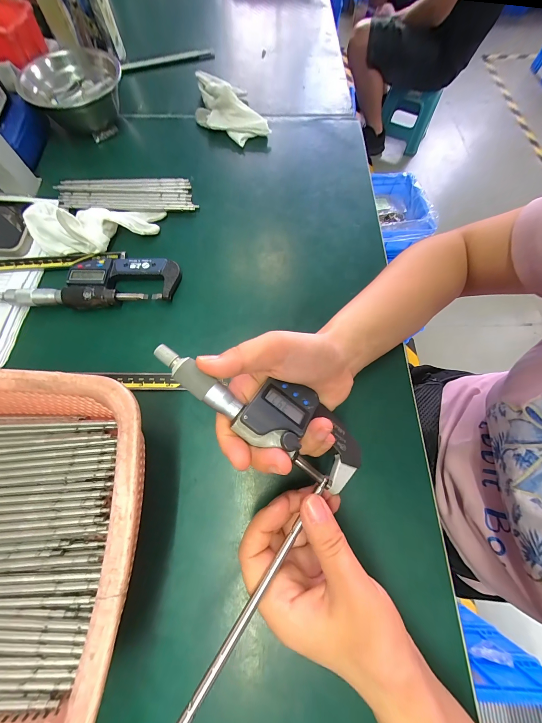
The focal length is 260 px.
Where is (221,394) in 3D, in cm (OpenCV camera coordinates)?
(-3.2, 2.1, 16.8)

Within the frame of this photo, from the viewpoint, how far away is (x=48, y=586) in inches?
7.25

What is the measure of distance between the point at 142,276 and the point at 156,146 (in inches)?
8.68

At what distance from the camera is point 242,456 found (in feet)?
0.51

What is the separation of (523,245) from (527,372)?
0.10m

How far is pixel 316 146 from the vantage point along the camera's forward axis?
1.178 feet

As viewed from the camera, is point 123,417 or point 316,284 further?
point 316,284

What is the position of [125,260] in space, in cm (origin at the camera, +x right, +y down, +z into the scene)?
(-15.9, -11.1, 28.2)

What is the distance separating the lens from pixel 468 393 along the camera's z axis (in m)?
0.33

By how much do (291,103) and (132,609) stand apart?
59.9 centimetres

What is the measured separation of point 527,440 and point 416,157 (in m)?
1.81

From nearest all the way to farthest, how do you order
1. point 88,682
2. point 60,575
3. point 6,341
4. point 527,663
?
point 88,682 < point 60,575 < point 6,341 < point 527,663

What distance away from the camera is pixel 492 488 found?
0.828 ft

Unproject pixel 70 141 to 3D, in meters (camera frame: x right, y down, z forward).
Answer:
(-0.277, -0.304, 0.356)

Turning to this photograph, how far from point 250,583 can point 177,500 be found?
96 mm

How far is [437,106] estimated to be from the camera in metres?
1.32

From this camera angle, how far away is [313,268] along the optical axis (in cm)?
29.5

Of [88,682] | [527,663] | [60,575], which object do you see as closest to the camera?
[88,682]

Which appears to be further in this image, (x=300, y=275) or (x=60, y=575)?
(x=300, y=275)

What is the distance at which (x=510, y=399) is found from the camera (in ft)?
0.73

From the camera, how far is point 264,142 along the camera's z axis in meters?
0.35

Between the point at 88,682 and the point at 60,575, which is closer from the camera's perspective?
the point at 88,682

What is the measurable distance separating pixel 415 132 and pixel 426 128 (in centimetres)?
9.5
